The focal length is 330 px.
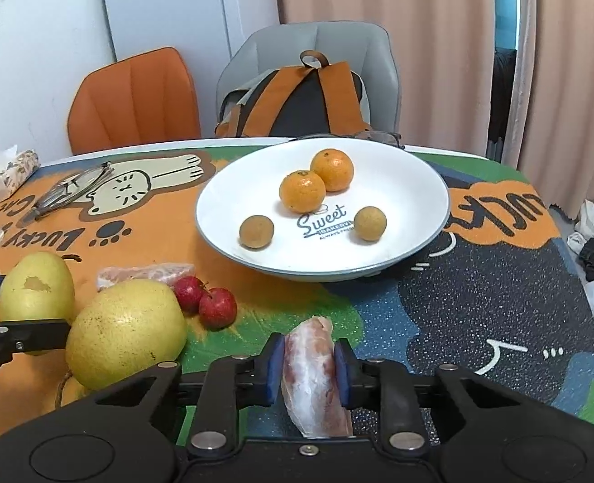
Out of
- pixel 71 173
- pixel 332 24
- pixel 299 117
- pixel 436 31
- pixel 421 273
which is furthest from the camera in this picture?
pixel 436 31

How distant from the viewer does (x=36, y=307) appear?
15.6 centimetres

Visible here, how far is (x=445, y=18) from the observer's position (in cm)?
104.9

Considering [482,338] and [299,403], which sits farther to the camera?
[482,338]

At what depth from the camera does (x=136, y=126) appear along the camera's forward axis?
3.371 feet

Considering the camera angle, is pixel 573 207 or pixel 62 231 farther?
pixel 573 207

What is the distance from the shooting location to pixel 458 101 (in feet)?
4.124

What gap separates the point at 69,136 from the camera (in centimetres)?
92.4

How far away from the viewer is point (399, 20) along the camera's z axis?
1.122 m

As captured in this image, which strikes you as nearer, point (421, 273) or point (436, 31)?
point (421, 273)

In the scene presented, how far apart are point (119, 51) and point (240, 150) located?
100.2 centimetres

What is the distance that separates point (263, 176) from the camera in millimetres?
330

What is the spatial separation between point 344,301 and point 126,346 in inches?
5.59

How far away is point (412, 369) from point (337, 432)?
8.4 cm

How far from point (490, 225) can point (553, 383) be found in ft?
0.530

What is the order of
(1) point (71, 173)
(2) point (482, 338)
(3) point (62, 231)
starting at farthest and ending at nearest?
(1) point (71, 173), (3) point (62, 231), (2) point (482, 338)

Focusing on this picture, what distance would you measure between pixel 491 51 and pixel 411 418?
149.7cm

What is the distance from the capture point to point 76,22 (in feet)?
2.665

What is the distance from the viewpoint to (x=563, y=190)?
4.293 ft

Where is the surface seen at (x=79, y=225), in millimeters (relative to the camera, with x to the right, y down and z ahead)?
(-267, -23, 354)

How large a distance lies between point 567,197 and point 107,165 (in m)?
1.895

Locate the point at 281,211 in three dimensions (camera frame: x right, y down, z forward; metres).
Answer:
(-0.014, -0.027, 0.304)

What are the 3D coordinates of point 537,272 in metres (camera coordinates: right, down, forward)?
(0.194, 0.022, 0.222)
